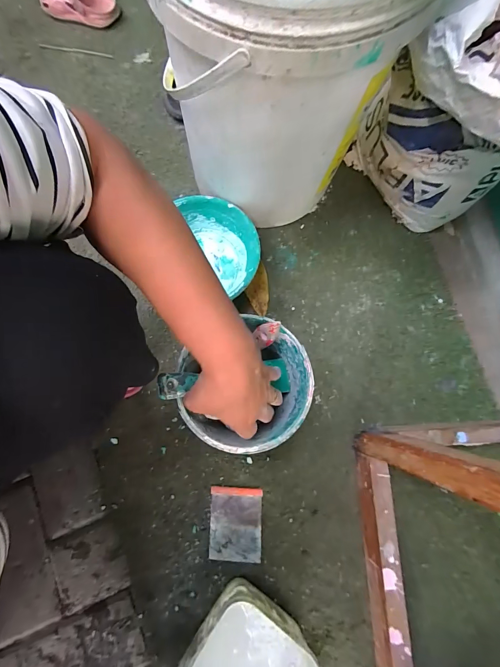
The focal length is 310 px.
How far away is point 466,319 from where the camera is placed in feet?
2.041

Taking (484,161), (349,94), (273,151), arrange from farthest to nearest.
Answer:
(484,161), (273,151), (349,94)

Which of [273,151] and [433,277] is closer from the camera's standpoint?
[273,151]

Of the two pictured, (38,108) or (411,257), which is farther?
(411,257)

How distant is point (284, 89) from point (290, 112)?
34 millimetres

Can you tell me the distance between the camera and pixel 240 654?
1.449ft

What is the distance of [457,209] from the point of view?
0.579m

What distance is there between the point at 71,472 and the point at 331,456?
42.7 centimetres

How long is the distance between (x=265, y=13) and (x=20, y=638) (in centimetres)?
81.8

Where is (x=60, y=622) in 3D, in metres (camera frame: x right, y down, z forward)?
(-0.287, 0.433, 0.455)

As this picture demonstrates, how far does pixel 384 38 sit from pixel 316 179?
211 mm

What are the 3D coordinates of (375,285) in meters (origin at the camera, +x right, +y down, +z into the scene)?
(0.230, -0.092, 0.614)

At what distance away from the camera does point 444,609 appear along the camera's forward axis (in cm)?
51.0

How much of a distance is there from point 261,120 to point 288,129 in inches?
1.34

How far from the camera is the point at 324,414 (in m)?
0.549

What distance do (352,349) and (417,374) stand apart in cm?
11.8

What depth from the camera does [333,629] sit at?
48.2 centimetres

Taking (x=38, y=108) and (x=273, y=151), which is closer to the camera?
(x=38, y=108)

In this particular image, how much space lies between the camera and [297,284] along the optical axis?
1.948 feet

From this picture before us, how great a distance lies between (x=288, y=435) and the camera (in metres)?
0.380

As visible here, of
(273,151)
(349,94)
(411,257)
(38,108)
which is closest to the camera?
(38,108)

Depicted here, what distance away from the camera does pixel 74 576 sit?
46.8 cm

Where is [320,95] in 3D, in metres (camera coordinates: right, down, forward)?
(0.070, -0.245, 0.325)
